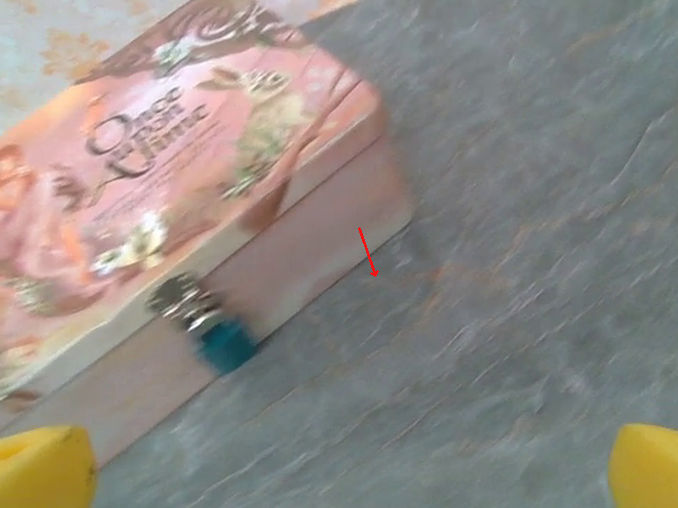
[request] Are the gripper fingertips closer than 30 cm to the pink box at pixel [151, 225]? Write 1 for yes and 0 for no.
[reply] 1
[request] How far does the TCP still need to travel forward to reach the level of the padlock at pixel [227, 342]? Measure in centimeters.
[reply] About 13.7 cm, forward only.
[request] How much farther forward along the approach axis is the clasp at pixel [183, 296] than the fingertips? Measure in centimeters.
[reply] Close to 12.6 cm.
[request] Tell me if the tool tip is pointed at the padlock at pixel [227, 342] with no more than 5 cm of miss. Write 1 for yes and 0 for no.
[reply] 0
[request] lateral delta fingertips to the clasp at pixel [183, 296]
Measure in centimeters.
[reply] Should be 7.0 cm to the left.
